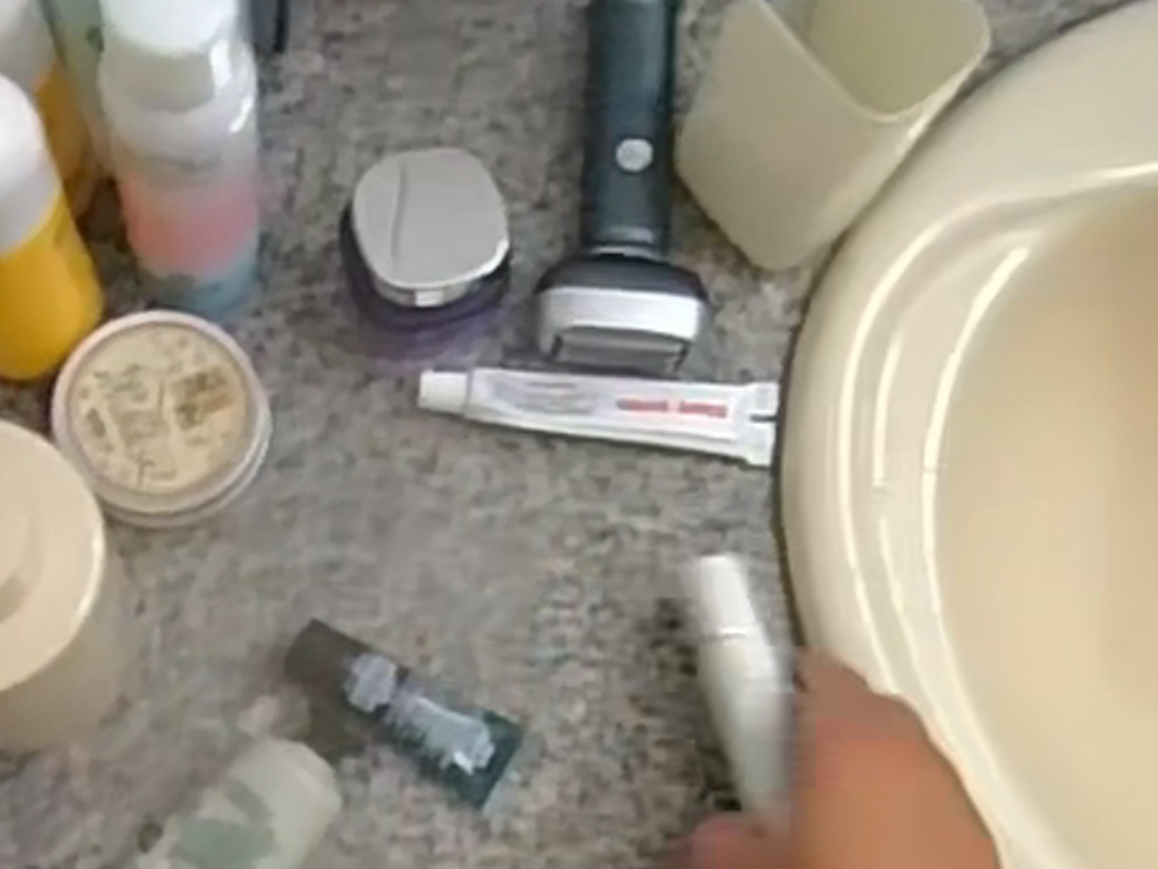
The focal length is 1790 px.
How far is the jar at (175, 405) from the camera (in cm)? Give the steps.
Edge pixels: (49, 423), (273, 423)
True size ≈ 7.5 cm
Size in the image = 273 − 49 = 224 px
Depth = focal length × true size / size in the image = 1790 × 7.5 / 224 = 59.9 cm
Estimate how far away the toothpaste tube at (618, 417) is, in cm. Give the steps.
Edge pixels: (417, 405), (777, 426)
True size ≈ 12.5 cm
Size in the image = √((777 − 417)² + (426 − 405)²) = 361 px
Depth = focal length × true size / size in the image = 1790 × 12.5 / 361 = 62.0 cm
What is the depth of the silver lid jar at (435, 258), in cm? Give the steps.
Edge pixels: (419, 148), (419, 347)
True size ≈ 6.7 cm
Size in the image = 347 − 148 = 199 px
Depth = focal length × true size / size in the image = 1790 × 6.7 / 199 = 60.3 cm
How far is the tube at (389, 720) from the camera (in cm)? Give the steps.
Edge pixels: (284, 653), (507, 772)
True size ≈ 8.4 cm
Size in the image = √((507 − 284)² + (772 − 653)²) = 253 px
Depth = focal length × true size / size in the image = 1790 × 8.4 / 253 = 59.4 cm
